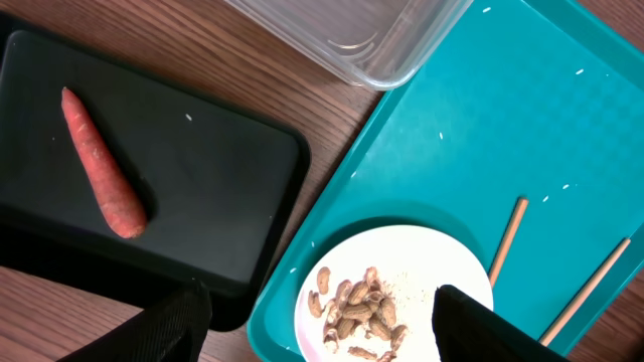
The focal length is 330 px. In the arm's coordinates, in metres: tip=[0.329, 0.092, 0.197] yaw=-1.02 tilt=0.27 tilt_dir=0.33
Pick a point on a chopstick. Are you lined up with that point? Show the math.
Chopstick: at (550, 333)
Going straight down, the gripper lands at: (308, 177)
Offset right in the image ≈ 0.251 m
Offset up in the image ≈ -0.165 m
Image right, in the arm's axes = (cos(yaw), sin(yaw)) = (cos(-1.02), sin(-1.02)) = (0.523, -0.852)
Image up, in the arm's axes = (-sin(yaw), cos(yaw)) = (0.852, 0.523)
Move = offset right × image right + offset up × image up = 0.251 × (0.523, -0.852) + (-0.165) × (0.852, 0.523) = (-0.009, -0.300) m
Target = tip + move = (0.329, 0.092) + (-0.009, -0.300) = (0.320, -0.208) m
Distance to move = √((-0.009)² + (-0.300)²) = 0.300 m
Lined up (within 0.02 m)? 0.300 ≥ 0.02, so no
